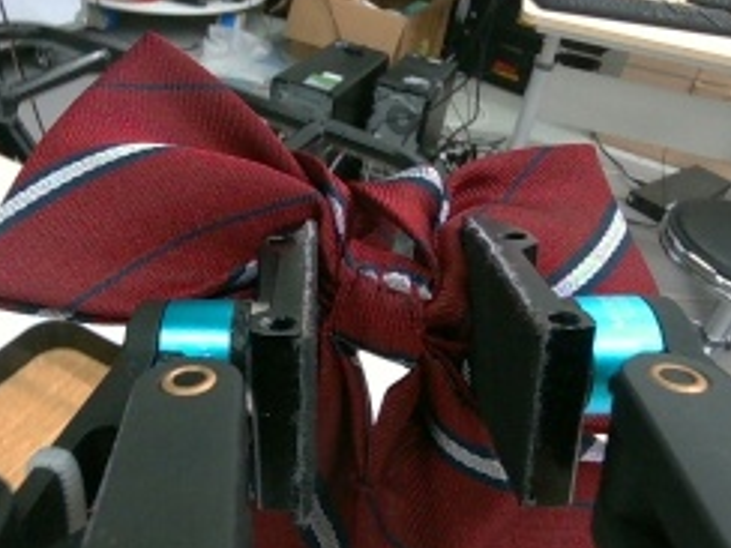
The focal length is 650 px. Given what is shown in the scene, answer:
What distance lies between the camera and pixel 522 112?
5.601ft

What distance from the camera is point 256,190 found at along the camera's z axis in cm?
9.7

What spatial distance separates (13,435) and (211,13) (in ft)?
8.336

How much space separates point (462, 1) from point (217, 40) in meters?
0.978

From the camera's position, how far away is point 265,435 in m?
0.072

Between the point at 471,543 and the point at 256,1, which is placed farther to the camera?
the point at 256,1

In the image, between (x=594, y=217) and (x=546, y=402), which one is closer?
(x=546, y=402)

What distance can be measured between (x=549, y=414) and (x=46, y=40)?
241 mm

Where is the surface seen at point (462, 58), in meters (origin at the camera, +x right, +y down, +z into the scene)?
(0.389, -0.872, 2.629)

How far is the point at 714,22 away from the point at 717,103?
413 millimetres

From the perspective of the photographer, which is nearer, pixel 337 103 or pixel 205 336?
pixel 205 336

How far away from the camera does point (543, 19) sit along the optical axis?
1202mm

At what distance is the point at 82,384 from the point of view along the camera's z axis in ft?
1.087

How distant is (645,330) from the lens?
0.261 feet

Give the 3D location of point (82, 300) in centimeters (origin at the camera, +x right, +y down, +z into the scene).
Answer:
(-4.3, 0.4, 9.7)

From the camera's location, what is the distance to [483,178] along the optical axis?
119mm

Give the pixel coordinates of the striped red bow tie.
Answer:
(289, 208)

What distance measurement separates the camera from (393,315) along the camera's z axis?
0.096 m
